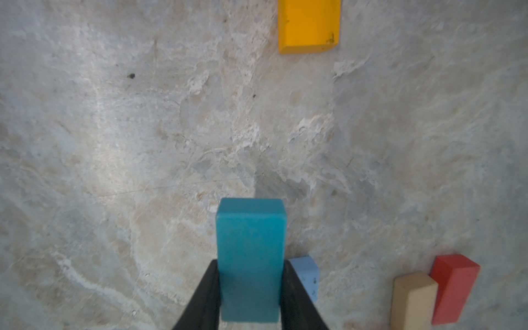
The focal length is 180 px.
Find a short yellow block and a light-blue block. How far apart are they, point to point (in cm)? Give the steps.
Short yellow block: pixel (308, 18), depth: about 9.2 cm
Light-blue block: pixel (250, 219), depth: about 7.4 cm
Difference across the image: about 9.3 cm
Depth difference = 9.2 - 7.4 = 1.8 cm
Straight-line distance = sqrt(difference across the image^2 + depth difference^2) = sqrt(9.3^2 + 1.8^2) = 9.5 cm
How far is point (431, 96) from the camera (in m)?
0.130
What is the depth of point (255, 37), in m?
0.104
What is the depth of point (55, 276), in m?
0.121
